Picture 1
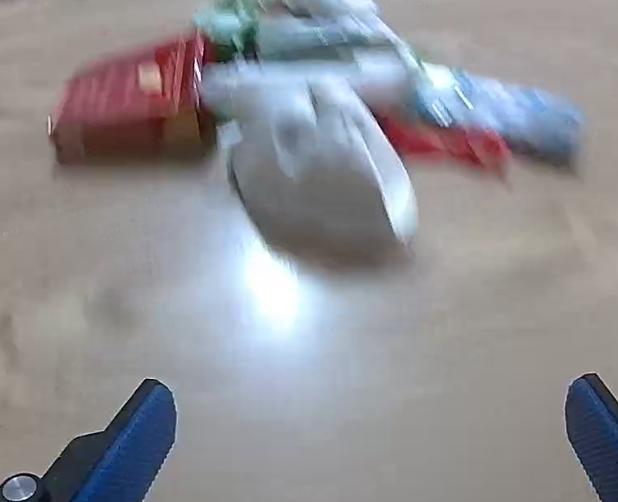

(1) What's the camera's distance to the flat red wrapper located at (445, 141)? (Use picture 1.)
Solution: About 26.7 cm
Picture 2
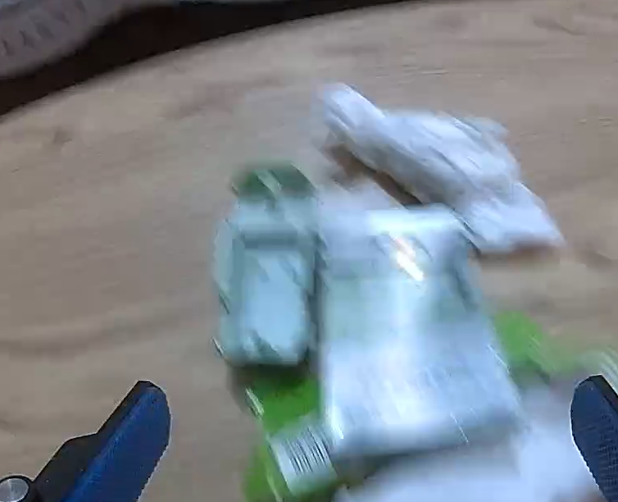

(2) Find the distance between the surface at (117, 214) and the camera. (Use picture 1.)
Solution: About 23.2 cm
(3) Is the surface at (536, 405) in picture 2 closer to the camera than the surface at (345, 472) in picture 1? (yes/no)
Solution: Yes
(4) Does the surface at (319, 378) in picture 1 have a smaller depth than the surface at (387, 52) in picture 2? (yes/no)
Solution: Yes
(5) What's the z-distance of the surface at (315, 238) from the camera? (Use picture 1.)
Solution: About 22.7 cm
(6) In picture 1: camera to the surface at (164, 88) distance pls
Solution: About 24.2 cm
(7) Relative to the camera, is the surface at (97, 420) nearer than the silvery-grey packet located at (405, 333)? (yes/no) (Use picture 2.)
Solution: No
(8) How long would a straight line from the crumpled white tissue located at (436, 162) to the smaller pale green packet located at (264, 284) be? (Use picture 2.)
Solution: About 9.0 cm
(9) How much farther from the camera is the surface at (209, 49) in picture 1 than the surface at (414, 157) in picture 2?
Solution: 5.1 cm
